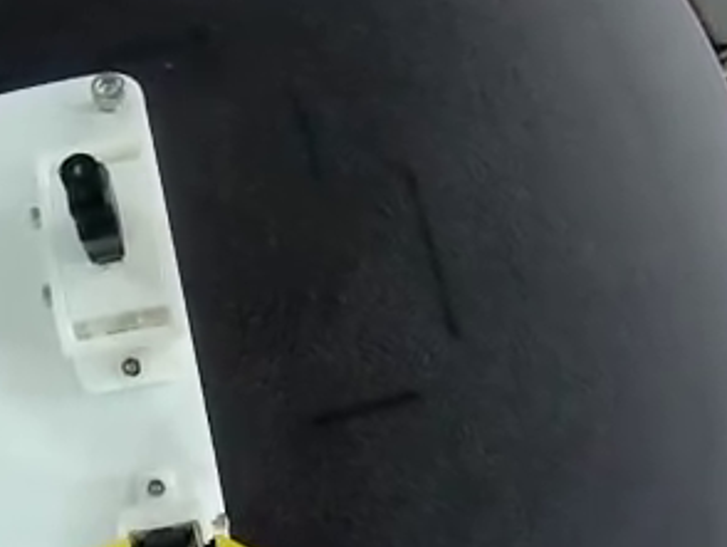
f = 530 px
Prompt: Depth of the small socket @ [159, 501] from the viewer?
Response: Maybe 0.117 metres.

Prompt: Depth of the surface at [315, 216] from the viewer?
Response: Maybe 0.162 metres.

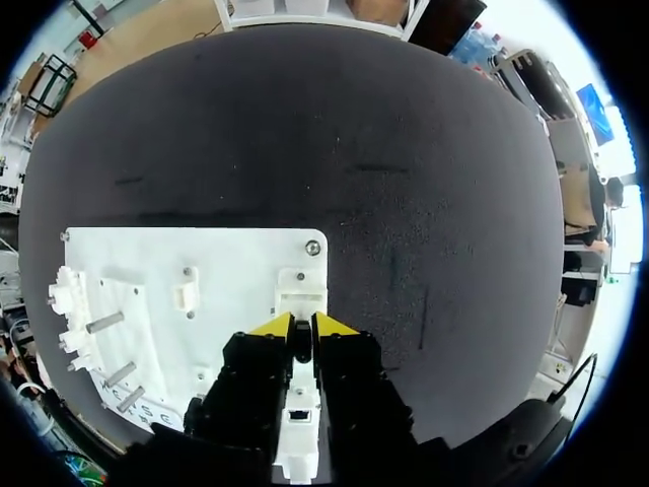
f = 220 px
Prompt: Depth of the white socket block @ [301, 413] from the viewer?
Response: Maybe 0.115 metres.

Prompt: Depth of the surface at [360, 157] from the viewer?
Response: Maybe 0.148 metres.

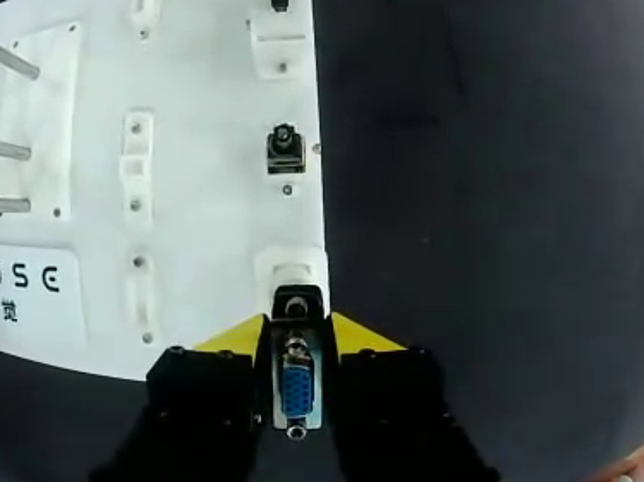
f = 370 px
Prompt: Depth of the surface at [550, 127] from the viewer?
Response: Maybe 0.193 metres.

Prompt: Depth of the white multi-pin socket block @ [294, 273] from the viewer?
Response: Maybe 0.147 metres.

